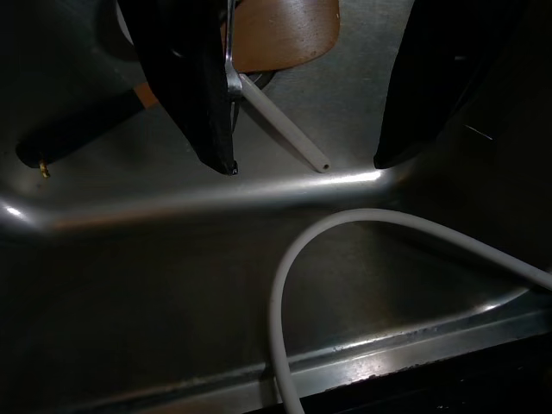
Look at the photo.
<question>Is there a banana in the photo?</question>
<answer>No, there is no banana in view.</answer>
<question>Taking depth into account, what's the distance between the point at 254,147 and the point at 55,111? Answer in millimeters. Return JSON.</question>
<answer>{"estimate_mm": 171}</answer>
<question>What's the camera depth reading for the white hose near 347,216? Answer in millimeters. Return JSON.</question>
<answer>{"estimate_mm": 301}</answer>
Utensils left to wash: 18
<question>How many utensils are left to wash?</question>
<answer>There are 18 utensils left to wash.</answer>
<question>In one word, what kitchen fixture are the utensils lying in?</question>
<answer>Sink</answer>
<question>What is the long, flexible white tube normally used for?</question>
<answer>Carrying water</answer>
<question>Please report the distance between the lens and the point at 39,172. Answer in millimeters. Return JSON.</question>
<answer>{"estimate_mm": 307}</answer>
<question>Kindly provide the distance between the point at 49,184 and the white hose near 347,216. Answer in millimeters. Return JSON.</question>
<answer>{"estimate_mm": 275}</answer>
